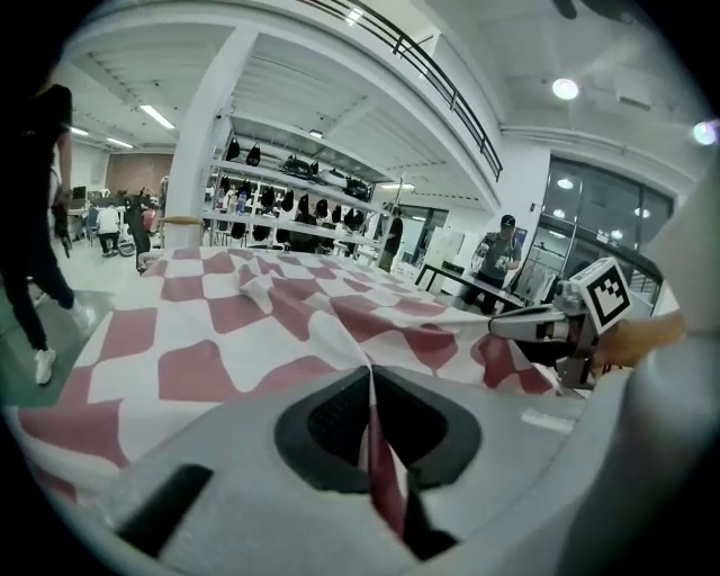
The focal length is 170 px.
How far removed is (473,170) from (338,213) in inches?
95.37

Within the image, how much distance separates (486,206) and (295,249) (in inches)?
164.02

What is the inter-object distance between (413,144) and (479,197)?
179.3 cm

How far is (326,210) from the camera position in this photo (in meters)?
2.080

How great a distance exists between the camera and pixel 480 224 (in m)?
3.786

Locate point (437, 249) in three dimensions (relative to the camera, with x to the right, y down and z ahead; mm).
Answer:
(2039, -1013, 4470)

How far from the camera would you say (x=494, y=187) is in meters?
2.743

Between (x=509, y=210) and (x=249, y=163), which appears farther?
(x=509, y=210)

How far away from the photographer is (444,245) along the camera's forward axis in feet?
14.079

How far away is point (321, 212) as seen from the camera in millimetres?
2030

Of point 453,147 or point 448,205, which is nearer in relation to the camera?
point 453,147

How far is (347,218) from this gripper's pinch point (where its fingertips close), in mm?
2405

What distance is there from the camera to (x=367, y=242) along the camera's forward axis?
1.996 meters

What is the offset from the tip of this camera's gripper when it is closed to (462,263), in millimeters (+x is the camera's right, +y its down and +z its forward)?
(2546, -612, 3898)

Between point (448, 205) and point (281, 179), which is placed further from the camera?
point (448, 205)

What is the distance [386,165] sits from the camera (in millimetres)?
3577

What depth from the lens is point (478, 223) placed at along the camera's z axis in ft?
12.557

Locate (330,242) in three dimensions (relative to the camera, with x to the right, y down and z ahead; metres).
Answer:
(-0.502, -0.641, 2.452)

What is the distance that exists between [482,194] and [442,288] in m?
2.754

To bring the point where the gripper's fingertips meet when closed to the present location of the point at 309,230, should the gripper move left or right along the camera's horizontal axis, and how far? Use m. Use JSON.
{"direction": "left", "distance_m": 0.549}

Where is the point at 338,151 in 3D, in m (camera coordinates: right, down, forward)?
(-0.243, -1.263, 1.343)

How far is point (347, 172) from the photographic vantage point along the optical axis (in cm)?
203.8

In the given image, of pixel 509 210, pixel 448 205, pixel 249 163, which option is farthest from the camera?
pixel 448 205

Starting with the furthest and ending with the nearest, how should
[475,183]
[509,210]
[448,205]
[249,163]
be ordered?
[448,205], [509,210], [475,183], [249,163]

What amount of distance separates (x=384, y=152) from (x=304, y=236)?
8.200 ft

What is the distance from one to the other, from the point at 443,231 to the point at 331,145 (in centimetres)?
394.9
